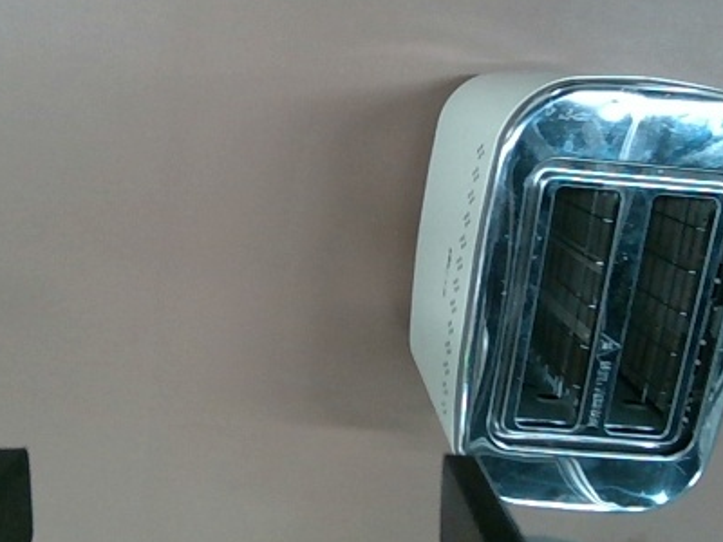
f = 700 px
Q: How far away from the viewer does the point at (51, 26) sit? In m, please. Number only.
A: 0.480
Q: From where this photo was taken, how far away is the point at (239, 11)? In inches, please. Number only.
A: 19.4
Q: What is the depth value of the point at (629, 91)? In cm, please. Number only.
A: 36.3
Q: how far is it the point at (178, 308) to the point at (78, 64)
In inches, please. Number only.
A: 8.0
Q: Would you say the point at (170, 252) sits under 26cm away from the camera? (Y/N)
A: N
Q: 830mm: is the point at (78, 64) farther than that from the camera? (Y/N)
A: N
